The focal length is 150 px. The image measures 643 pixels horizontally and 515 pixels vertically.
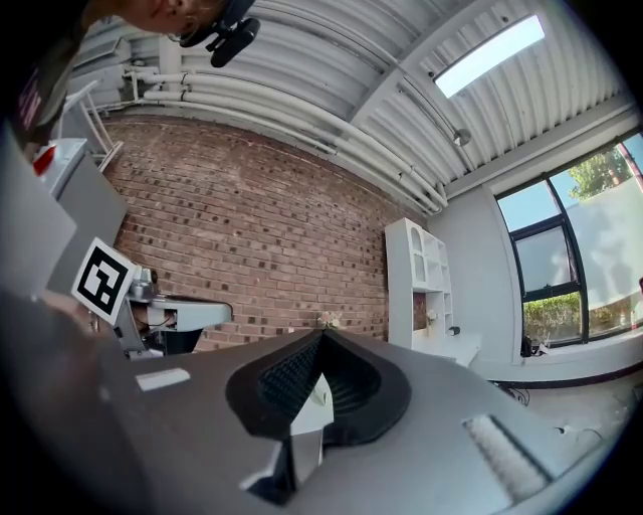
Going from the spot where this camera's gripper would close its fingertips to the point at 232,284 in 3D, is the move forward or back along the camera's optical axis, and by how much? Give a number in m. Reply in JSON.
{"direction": "forward", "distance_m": 0.711}

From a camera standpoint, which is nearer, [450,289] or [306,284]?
[306,284]

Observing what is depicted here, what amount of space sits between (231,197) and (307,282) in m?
0.804

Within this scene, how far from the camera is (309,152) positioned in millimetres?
1398

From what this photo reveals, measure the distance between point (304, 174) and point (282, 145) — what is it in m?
0.397

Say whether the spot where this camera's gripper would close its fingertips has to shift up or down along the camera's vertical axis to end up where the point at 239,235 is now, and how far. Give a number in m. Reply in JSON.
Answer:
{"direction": "up", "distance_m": 0.169}

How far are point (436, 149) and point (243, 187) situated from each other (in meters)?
2.243

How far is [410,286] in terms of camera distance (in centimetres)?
113.6

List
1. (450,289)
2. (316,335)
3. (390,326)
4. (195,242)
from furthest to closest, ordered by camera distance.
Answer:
(450,289)
(390,326)
(195,242)
(316,335)

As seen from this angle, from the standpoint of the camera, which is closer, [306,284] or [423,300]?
[306,284]

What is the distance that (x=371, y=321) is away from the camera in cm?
122.9

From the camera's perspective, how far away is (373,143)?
47.67 inches

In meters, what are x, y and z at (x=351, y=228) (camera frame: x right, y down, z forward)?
(0.248, -0.230, 1.376)

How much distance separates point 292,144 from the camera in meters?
1.315

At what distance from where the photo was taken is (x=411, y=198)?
74.55 inches

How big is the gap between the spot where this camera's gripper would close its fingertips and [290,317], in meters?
0.927

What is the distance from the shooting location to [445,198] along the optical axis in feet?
6.064

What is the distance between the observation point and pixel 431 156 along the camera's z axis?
1565mm

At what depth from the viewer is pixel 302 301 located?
1002 millimetres

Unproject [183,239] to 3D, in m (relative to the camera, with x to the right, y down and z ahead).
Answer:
(-0.855, -0.084, 0.725)

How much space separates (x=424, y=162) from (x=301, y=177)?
5.610 feet

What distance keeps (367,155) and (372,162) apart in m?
0.101

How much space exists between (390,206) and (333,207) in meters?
0.922

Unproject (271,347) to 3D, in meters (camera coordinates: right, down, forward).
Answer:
(-0.030, 0.053, 0.076)

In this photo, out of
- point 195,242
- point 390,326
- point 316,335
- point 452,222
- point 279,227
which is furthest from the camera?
point 452,222

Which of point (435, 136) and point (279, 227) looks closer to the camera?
point (279, 227)

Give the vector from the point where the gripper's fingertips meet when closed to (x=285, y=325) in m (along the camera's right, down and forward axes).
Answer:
(-0.239, 0.407, 0.799)
